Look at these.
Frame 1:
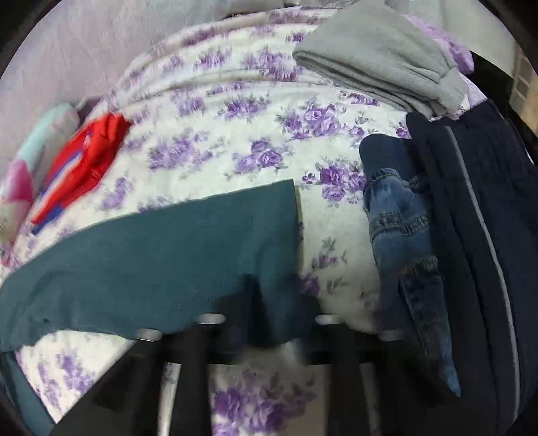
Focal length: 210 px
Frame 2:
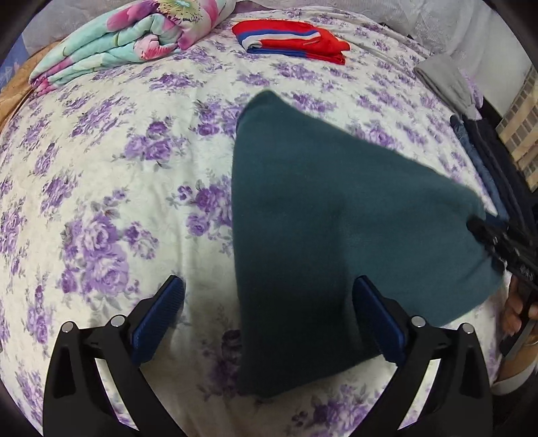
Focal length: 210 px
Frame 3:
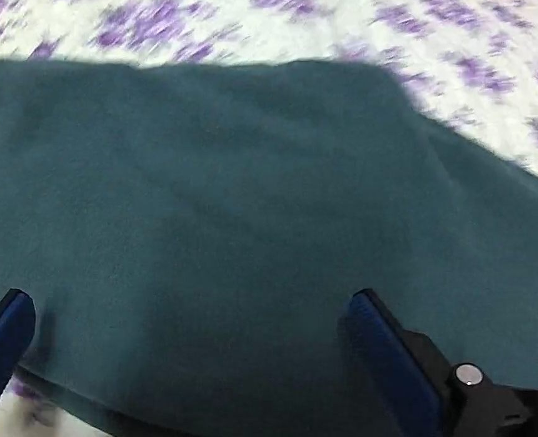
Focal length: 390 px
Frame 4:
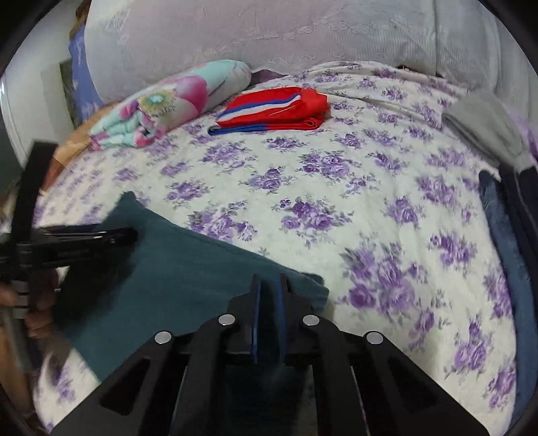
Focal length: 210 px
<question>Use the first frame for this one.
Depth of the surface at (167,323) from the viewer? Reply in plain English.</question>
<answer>From the lens, the surface at (167,323) is about 4.1 inches away.</answer>
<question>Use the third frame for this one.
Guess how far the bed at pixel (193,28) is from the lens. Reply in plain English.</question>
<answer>The range from the camera to the bed at pixel (193,28) is 8.2 inches.</answer>
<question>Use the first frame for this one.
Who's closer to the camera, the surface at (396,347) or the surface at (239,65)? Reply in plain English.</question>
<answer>Comparing how far the surface at (396,347) and the surface at (239,65) are from the camera, the nearer is the surface at (396,347).</answer>
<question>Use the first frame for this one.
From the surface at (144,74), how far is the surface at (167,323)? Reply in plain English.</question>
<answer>The segment joining the surface at (144,74) and the surface at (167,323) has a length of 16.9 inches.</answer>
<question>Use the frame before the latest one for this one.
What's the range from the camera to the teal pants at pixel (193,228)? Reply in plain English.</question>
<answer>The teal pants at pixel (193,228) appear at a camera distance of 5.5 inches.</answer>
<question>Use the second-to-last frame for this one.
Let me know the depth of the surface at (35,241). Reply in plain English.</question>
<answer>The surface at (35,241) appears at a camera distance of 4.9 inches.</answer>
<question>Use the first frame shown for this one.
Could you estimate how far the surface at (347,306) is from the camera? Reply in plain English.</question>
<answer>In camera coordinates, the surface at (347,306) has a depth of 4.2 inches.</answer>
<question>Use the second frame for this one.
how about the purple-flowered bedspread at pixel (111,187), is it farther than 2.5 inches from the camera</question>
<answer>yes</answer>
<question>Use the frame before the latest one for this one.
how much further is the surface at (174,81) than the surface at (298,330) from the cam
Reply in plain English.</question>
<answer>The depth gap between the surface at (298,330) and the farther surface at (174,81) is 1.6 inches.</answer>
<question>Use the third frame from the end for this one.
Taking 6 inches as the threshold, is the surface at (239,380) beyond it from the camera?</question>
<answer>no</answer>
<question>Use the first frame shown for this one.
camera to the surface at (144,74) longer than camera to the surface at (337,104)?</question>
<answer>yes</answer>
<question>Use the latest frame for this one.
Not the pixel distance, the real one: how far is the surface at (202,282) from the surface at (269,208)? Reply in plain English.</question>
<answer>In the real scene, the surface at (202,282) and the surface at (269,208) are separated by 3.9 inches, point to point.</answer>
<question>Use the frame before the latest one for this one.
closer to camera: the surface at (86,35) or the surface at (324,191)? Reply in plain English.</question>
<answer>Looking at the surface at (86,35) and the surface at (324,191), the camera sits closer to the surface at (324,191).</answer>
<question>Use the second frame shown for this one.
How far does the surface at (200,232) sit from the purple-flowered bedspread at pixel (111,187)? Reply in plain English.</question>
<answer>The straight-line distance between the purple-flowered bedspread at pixel (111,187) and the surface at (200,232) is 2.8 inches.</answer>
